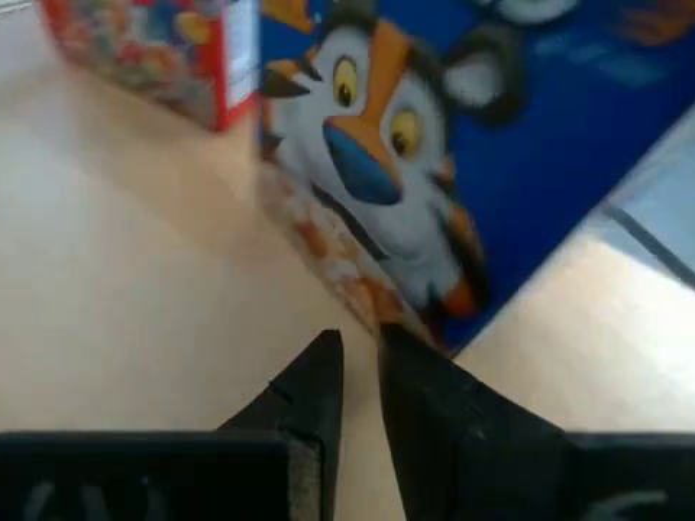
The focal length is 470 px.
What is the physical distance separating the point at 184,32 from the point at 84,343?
0.277ft

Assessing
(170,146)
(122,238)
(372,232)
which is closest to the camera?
(372,232)

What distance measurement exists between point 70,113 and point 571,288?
0.162 meters

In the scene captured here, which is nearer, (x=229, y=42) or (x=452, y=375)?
(x=452, y=375)

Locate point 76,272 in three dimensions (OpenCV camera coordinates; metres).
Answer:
(-0.069, 0.003, 0.115)

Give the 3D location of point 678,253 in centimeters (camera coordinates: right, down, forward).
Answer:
(113.9, -2.2, 169.1)

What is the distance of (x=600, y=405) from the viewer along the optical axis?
0.119 meters

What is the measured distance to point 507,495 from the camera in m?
0.048

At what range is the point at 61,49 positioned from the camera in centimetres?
15.0

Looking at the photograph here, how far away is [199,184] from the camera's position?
13.8 centimetres

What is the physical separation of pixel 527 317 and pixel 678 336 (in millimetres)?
42

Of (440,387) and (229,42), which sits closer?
(440,387)

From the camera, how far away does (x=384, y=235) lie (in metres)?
0.096

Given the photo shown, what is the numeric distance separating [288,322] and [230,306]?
0.050 ft

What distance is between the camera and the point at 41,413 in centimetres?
9.7

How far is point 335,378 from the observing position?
0.076m

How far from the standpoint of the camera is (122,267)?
118 millimetres
